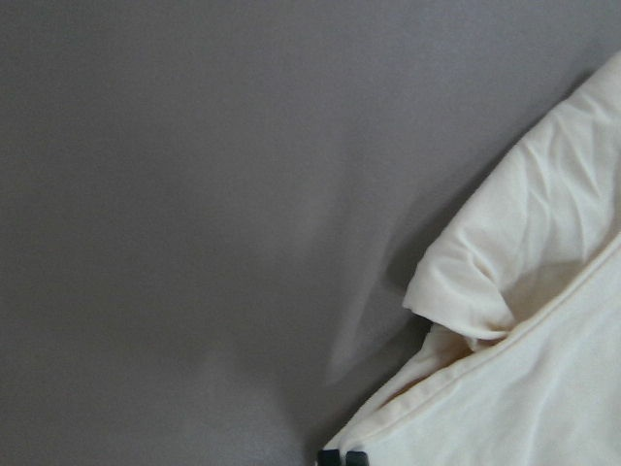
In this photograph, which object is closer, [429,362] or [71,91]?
[71,91]

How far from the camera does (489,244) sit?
18.1 cm

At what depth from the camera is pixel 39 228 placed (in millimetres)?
139

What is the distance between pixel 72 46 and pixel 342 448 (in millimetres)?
161

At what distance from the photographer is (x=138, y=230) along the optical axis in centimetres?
14.6

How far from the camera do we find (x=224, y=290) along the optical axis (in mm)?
157

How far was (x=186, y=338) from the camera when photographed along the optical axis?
0.153 meters

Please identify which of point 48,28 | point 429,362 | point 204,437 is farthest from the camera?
point 429,362

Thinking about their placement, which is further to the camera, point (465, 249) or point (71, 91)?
point (465, 249)

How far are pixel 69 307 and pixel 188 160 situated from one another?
0.196 ft

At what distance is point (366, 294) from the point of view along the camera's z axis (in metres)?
0.173

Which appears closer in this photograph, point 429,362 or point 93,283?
point 93,283

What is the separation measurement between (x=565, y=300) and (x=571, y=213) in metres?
0.037

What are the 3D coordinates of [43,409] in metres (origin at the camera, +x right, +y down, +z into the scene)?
(-0.084, 0.055, 0.142)

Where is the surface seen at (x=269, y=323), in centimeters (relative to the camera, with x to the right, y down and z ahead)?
(-1.5, 3.2, 16.3)

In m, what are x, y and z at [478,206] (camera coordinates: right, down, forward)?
(0.066, -0.012, 0.177)

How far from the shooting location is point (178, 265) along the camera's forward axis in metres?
0.151

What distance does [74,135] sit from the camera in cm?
14.0

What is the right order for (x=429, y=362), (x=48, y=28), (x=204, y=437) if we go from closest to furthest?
(x=48, y=28)
(x=204, y=437)
(x=429, y=362)

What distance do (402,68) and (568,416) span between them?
0.544 feet

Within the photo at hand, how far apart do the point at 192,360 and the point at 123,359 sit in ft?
0.072

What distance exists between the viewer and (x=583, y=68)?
0.612 ft
